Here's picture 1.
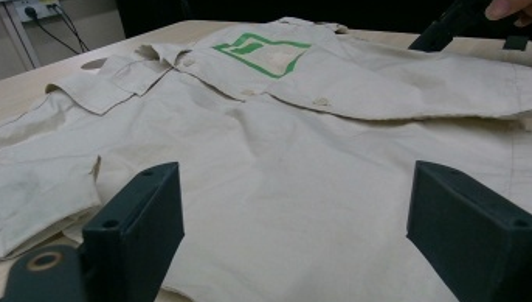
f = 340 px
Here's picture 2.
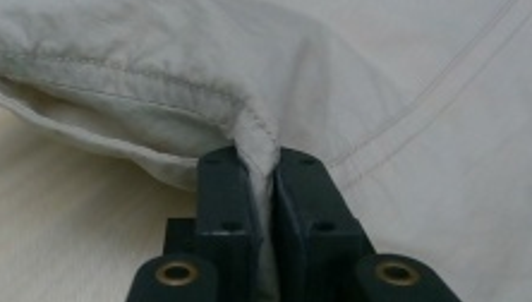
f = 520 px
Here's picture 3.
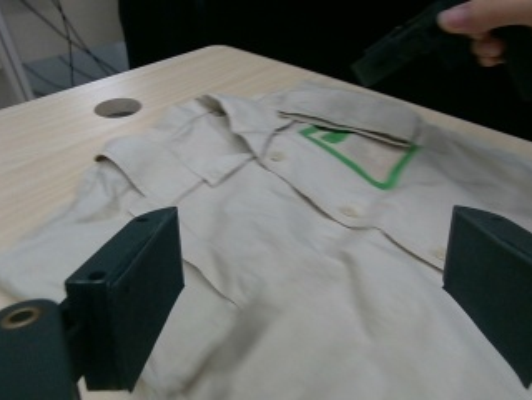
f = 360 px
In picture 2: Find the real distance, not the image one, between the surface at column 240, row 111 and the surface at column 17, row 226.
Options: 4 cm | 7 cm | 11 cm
7 cm
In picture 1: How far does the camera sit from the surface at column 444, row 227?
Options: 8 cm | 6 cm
8 cm
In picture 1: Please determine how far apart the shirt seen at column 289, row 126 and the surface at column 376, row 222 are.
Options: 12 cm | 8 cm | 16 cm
12 cm
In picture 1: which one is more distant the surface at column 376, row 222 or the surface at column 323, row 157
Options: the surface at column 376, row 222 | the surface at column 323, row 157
the surface at column 323, row 157
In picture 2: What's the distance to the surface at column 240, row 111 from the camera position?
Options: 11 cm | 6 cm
11 cm
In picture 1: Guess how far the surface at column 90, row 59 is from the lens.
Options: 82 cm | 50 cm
50 cm
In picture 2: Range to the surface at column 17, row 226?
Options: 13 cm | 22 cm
13 cm
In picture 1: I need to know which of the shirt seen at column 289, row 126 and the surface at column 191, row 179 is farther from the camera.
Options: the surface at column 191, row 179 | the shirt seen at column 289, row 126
the shirt seen at column 289, row 126
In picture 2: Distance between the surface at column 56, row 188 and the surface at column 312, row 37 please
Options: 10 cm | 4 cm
10 cm
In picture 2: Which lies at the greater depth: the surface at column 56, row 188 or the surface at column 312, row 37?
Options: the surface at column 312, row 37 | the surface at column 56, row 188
the surface at column 312, row 37
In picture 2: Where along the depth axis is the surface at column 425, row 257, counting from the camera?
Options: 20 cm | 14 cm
14 cm
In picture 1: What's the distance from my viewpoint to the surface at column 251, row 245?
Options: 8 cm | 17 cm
17 cm
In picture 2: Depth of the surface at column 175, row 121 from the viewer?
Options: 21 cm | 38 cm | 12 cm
12 cm
